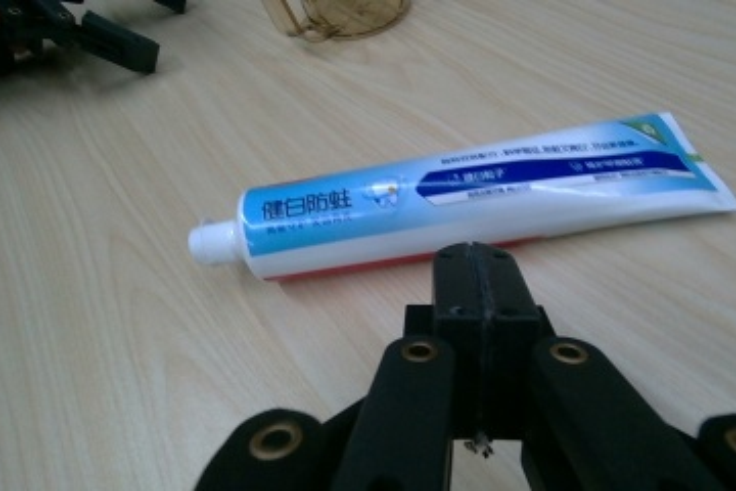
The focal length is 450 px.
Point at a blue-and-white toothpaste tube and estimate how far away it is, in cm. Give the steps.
Pixel: (614, 172)
Edge pixels: (188, 238), (699, 161)
Size in the image = sqrt((699 - 188)**2 + (238 - 161)**2) = 517 px
Real size ~ 20.8 cm
Depth = focal length * real size / size in the image = 450 * 20.8 / 517 = 18.1 cm
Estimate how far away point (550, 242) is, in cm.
17.8
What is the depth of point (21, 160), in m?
0.27
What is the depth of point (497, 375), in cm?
7.6
